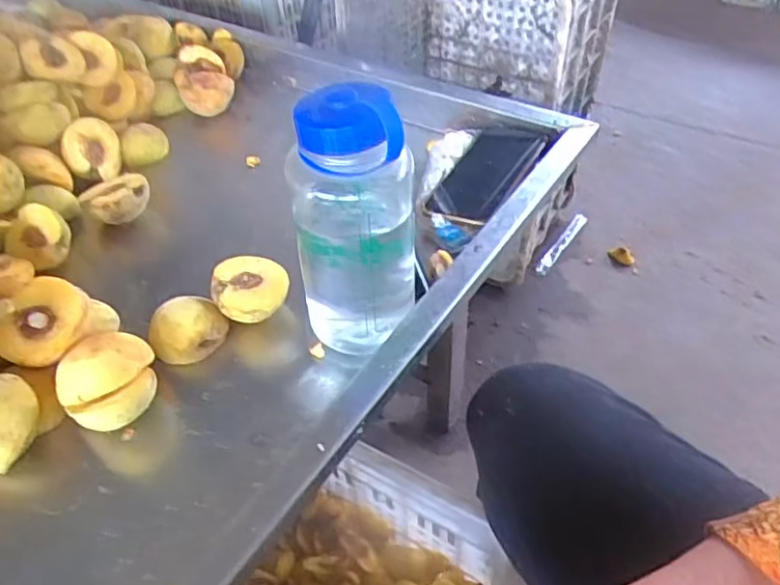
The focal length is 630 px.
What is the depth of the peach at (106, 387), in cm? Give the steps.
Opposite edges: (54, 380), (157, 380)
Actual span ~ 7.9 cm
Span in pixels = 157 - 54 = 103 px
Depth = focal length * actual span / span in pixels = 630 * 7.9 / 103 = 48.3 cm
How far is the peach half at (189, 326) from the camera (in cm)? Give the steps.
Opposite edges: (147, 329), (229, 329)
Actual span ~ 7.0 cm
Span in pixels = 229 - 147 = 82 px
Depth = focal length * actual span / span in pixels = 630 * 7.0 / 82 = 53.8 cm
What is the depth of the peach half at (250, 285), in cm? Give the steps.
Opposite edges: (210, 289), (289, 289)
Actual span ~ 7.0 cm
Span in pixels = 289 - 210 = 79 px
Depth = focal length * actual span / span in pixels = 630 * 7.0 / 79 = 55.8 cm
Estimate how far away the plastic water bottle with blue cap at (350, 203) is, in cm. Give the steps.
Opposite edges: (346, 81), (353, 356)
Actual span ~ 20.7 cm
Span in pixels = sqrt((353 - 346)**2 + (356 - 81)**2) = 275 px
Depth = focal length * actual span / span in pixels = 630 * 20.7 / 275 = 47.4 cm
